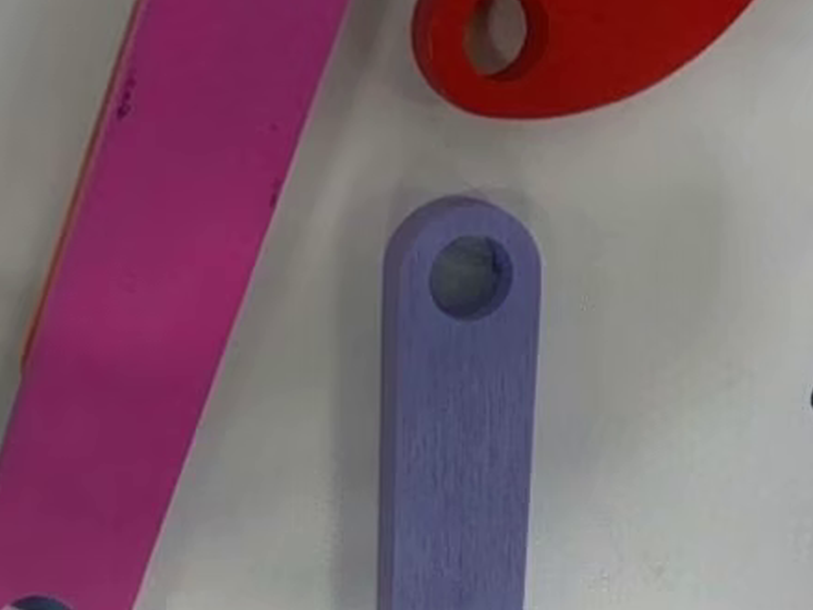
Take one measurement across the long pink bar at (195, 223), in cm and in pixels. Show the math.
True size ~ 1.9 cm
Edges: (82, 184), (258, 245)
Size in the image = sqrt((258 - 82)**2 + (245 - 184)**2) = 186 px
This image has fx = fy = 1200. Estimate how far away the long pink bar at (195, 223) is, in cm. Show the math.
Depth = focal length * true size / size in the image = 1200 * 1.9 / 186 = 12.3 cm
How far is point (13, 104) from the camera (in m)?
0.129
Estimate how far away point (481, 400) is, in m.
0.144
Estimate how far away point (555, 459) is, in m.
0.157
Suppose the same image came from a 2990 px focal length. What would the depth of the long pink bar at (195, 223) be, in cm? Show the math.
Depth = focal length * true size / size in the image = 2990 * 1.9 / 186 = 30.5 cm
